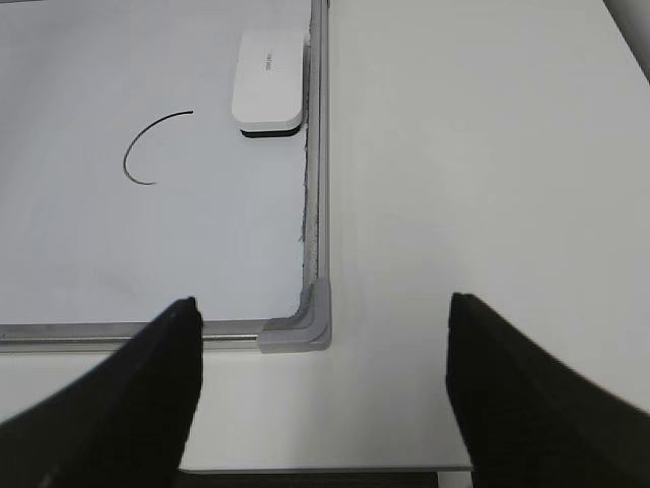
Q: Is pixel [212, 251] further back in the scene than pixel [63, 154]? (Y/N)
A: N.
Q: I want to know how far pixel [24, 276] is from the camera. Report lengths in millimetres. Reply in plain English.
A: The camera sees pixel [24, 276] at a depth of 382 millimetres.
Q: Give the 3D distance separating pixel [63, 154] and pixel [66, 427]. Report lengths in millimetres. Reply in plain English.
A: Measured in 3D, the distance from pixel [63, 154] to pixel [66, 427] is 444 millimetres.
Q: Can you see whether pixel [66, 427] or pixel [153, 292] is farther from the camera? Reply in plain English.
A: Out of pixel [66, 427] and pixel [153, 292], the one further from the camera is pixel [153, 292].
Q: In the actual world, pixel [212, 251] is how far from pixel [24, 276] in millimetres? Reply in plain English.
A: The 3D distance between pixel [212, 251] and pixel [24, 276] comes to 142 millimetres.
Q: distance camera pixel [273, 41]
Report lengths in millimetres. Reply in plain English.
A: Along the camera's viewing axis, pixel [273, 41] is 504 millimetres out.
